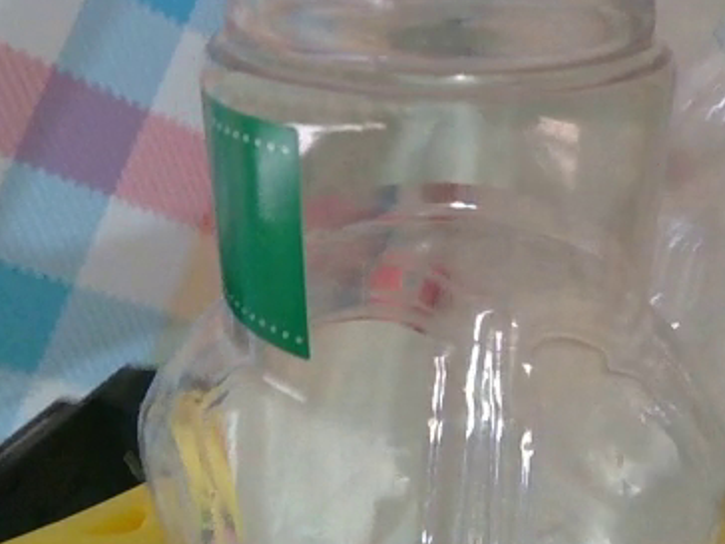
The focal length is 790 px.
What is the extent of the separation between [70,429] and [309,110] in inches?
7.83

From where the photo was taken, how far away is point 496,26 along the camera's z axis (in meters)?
0.102

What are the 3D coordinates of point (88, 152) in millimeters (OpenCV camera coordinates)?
(-244, -109, 732)

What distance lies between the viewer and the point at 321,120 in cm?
9.9

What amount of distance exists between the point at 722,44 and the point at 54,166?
0.560 m

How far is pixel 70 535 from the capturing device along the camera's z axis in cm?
8.2

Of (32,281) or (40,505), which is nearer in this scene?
(40,505)

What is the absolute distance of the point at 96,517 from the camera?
8.5 centimetres

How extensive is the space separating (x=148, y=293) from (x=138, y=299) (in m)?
0.011

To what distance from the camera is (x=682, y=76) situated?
1.794 feet

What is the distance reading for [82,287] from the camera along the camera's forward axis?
0.749 m

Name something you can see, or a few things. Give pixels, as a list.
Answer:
- green-labelled clear bottle (447,347)

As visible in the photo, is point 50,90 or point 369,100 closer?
point 369,100

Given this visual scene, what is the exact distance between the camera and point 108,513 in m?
0.086

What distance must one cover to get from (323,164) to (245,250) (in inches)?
0.57

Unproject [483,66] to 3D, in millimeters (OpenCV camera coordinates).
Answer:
(17, -28, 106)

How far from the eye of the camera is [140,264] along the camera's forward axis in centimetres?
77.0

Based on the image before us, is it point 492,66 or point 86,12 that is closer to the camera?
point 492,66
